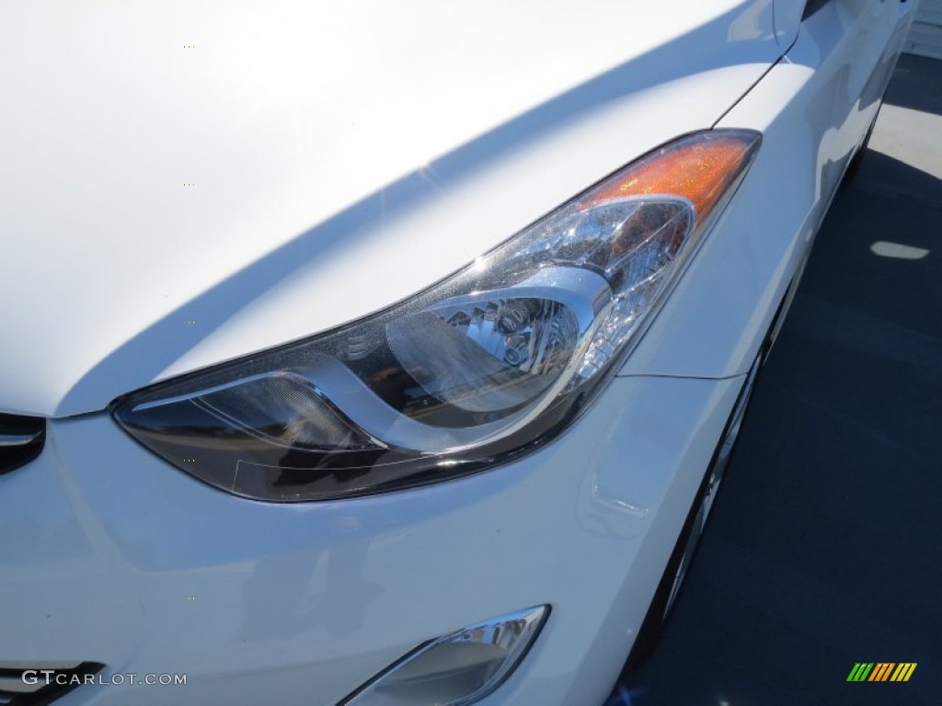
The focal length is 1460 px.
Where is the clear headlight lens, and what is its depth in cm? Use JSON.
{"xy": [453, 351], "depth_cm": 131.3}
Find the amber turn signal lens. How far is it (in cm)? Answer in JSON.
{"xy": [684, 171], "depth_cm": 142.7}
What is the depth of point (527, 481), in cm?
128.9
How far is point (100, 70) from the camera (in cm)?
151.5
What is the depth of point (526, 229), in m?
1.346
